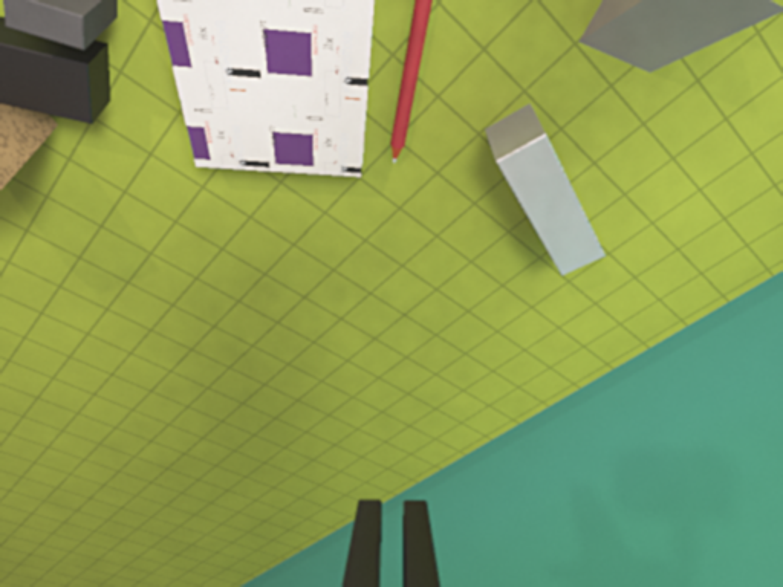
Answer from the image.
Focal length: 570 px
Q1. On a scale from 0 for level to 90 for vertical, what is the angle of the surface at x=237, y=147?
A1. 12 deg

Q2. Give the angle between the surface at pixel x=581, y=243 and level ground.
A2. 0 deg

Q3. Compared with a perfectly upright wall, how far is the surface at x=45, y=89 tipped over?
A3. 90 deg

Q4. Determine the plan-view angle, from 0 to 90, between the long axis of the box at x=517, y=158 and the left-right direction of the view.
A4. 57 deg

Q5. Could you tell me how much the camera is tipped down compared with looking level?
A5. 48 deg

